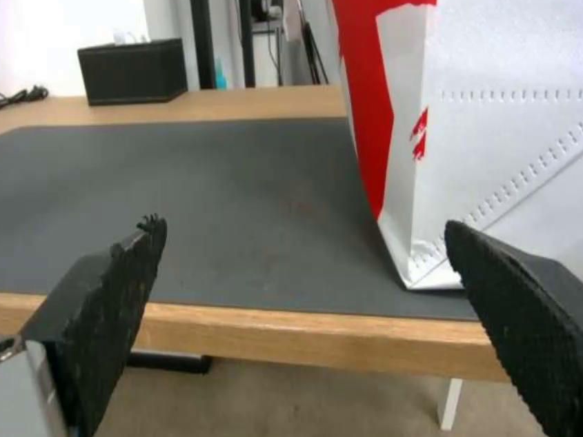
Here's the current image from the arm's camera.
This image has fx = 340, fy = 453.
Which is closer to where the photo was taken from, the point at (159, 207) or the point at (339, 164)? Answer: point at (159, 207)
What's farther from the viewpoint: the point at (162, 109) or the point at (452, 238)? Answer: point at (162, 109)
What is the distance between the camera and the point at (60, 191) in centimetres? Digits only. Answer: 41.7
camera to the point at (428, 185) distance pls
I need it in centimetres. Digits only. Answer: 23.1
